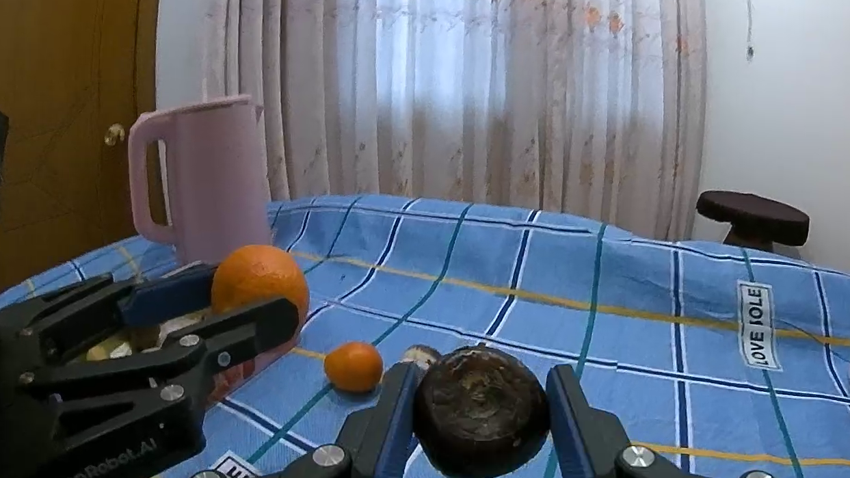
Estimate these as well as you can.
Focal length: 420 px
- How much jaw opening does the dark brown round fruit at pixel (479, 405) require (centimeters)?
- about 4 centimeters
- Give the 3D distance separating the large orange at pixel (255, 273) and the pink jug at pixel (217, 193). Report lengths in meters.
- about 0.37 meters
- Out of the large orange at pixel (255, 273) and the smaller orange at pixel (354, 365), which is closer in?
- the large orange
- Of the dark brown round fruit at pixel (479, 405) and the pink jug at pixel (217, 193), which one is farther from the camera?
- the pink jug
